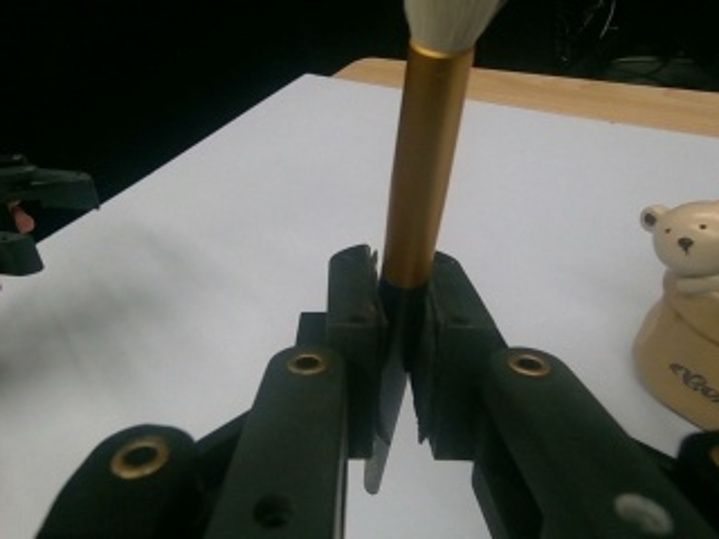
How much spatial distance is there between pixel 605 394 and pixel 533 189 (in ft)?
0.553

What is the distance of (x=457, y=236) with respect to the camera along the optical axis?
33.7cm

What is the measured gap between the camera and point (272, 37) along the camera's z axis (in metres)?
1.062

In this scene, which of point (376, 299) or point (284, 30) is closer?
point (376, 299)

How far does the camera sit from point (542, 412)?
6.2 centimetres

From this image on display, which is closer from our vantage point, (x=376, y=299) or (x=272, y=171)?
(x=376, y=299)

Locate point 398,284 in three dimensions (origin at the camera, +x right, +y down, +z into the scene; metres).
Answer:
(0.007, 0.003, 0.089)

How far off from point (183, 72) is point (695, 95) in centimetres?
85.4

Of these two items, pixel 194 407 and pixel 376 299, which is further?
pixel 194 407

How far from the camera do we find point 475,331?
78 millimetres

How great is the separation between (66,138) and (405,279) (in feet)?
2.988

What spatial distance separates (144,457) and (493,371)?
0.160 feet

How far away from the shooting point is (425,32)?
0.063m

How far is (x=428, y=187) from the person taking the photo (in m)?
0.077

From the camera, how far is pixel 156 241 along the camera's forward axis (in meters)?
0.432

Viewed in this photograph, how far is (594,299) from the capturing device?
0.271 m

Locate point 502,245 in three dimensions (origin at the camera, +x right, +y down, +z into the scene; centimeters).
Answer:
(9.3, -1.5, 31.9)
